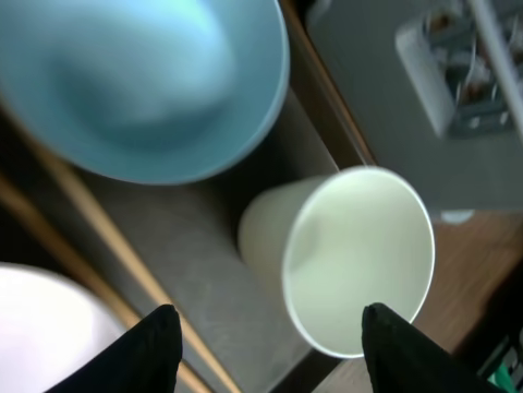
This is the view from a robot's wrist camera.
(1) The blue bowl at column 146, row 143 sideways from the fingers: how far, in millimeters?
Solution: left: 63mm
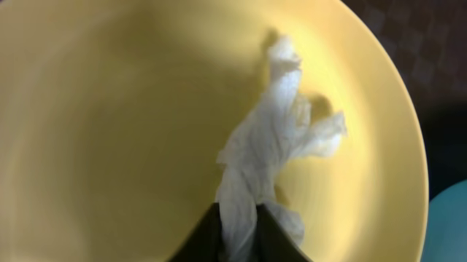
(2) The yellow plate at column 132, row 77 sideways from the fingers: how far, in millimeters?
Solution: left: 46mm
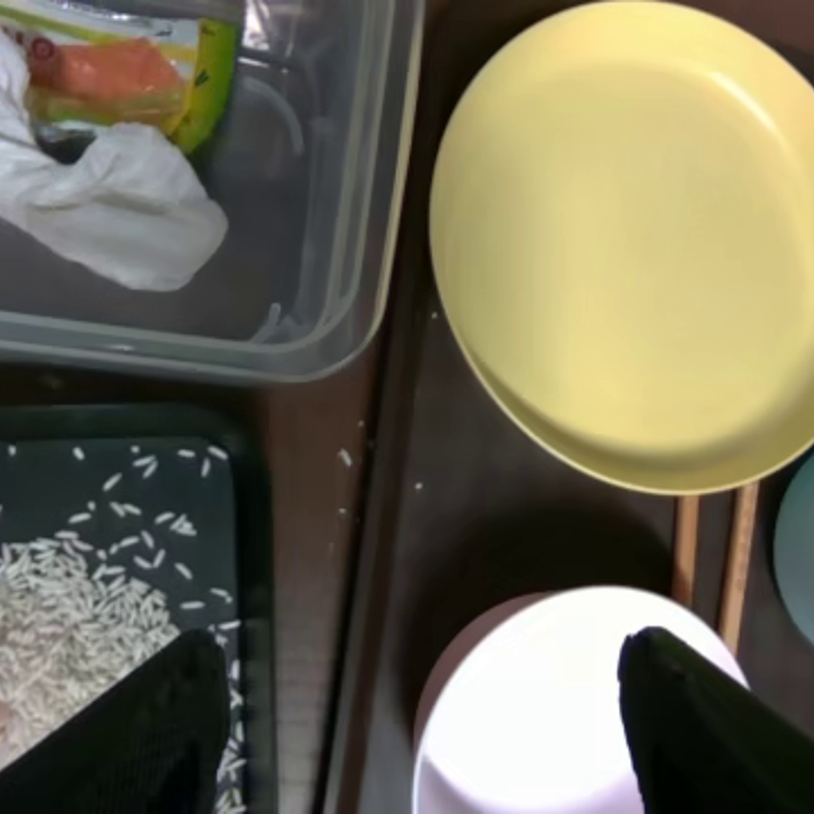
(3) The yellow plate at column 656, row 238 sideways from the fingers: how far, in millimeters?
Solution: right: 94mm
